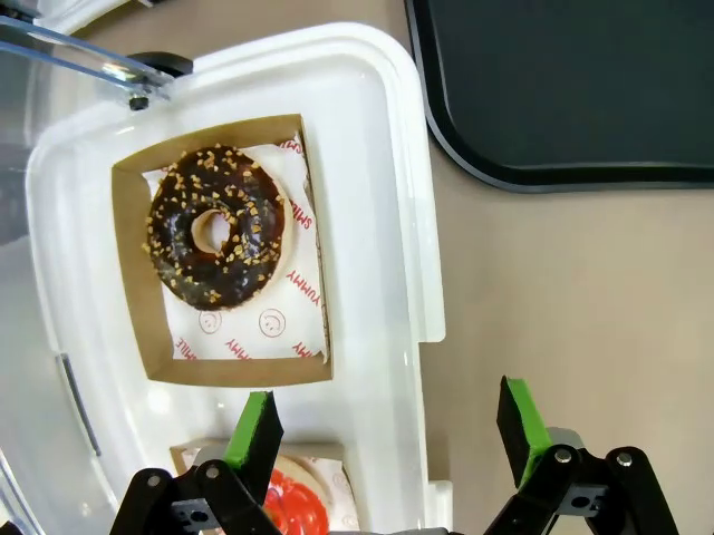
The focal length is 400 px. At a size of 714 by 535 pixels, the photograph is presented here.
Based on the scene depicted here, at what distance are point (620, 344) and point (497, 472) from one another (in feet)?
0.399

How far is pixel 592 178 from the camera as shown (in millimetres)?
206

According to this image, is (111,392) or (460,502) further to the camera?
(111,392)

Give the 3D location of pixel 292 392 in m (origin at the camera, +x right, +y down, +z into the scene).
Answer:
(-0.042, 0.078, 0.255)

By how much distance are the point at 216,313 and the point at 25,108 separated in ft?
0.920

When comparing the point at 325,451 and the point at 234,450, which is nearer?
the point at 234,450

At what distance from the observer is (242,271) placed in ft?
0.684

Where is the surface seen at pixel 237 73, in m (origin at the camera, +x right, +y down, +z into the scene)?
(-0.070, -0.117, 0.209)

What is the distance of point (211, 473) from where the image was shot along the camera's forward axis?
8.9 cm

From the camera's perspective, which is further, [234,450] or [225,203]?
[225,203]

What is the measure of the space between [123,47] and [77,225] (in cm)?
14.5

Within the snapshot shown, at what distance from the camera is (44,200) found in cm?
25.4

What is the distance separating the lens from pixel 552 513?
0.220 ft

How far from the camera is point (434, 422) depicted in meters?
0.249

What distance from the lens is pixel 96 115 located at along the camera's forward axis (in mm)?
227

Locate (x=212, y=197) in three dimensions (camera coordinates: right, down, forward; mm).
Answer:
(-78, -41, 207)

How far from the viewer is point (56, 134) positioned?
0.236 metres

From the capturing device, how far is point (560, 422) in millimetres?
236

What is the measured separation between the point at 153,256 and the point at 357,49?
166 mm

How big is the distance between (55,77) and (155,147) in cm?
17.6

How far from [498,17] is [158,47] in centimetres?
23.1

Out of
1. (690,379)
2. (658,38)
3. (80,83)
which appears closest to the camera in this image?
(658,38)

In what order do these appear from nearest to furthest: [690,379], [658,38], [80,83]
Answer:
[658,38] → [690,379] → [80,83]
